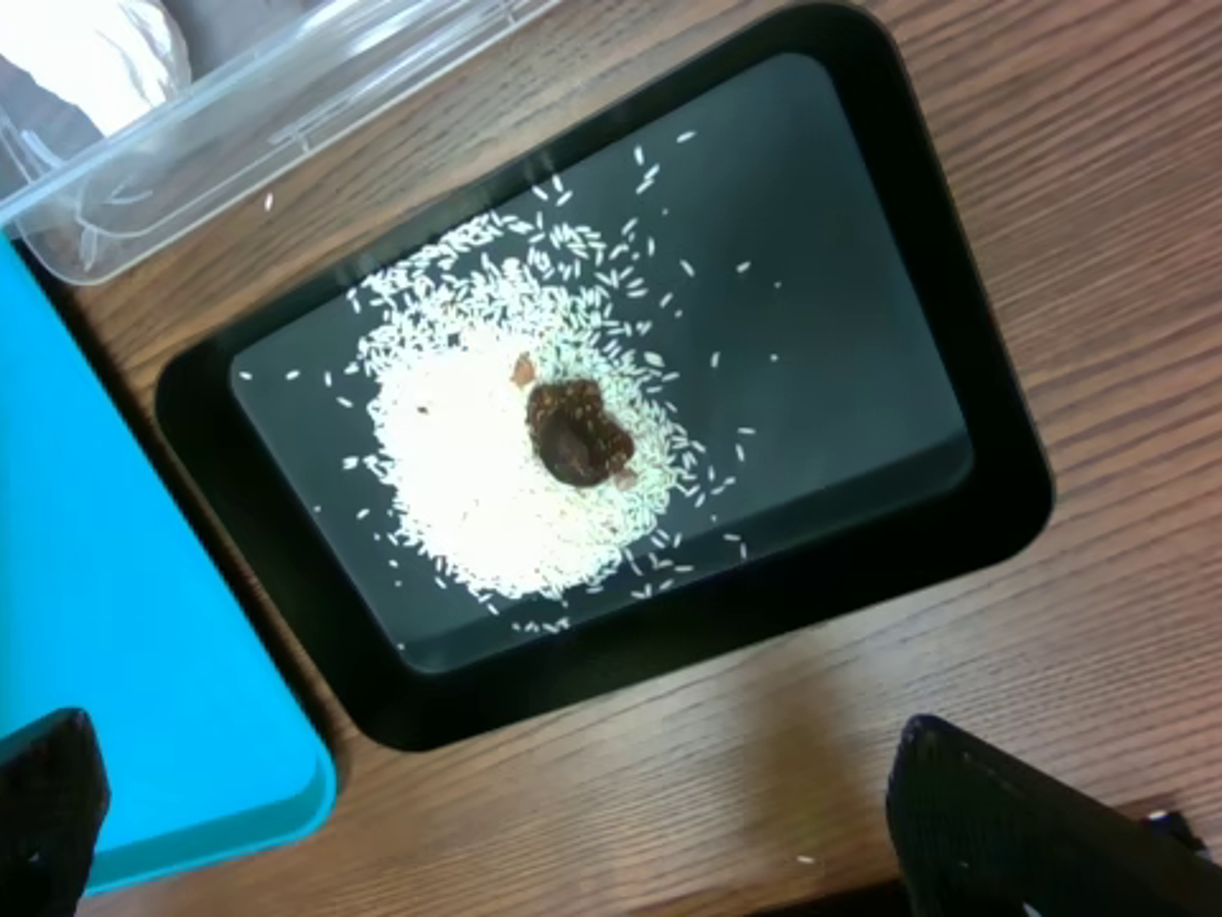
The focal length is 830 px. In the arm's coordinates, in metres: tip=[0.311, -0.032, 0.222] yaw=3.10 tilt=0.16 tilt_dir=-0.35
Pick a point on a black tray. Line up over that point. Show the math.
Black tray: at (892, 495)
Where the gripper would land: (592, 325)
Gap right in the picture ≈ 0.114 m
Gap up in the picture ≈ -0.059 m
Picture right, in the arm's axes = (cos(yaw), sin(yaw)) = (cos(3.10), sin(3.10)) = (-0.999, 0.042)
Picture up, in the arm's axes = (-sin(yaw), cos(yaw)) = (-0.042, -0.999)
Move = gap right · picture right + gap up · picture up = 0.114 · (-0.999, 0.042) + (-0.059) · (-0.042, -0.999) = (-0.111, 0.064) m
New position = tip + move = (0.311, -0.032) + (-0.111, 0.064) = (0.200, 0.032) m
Length of the move = √((-0.111)² + 0.064²) = 0.128 m
Lined up already (within 0.02 m)? 0.128 ≥ 0.02, so no
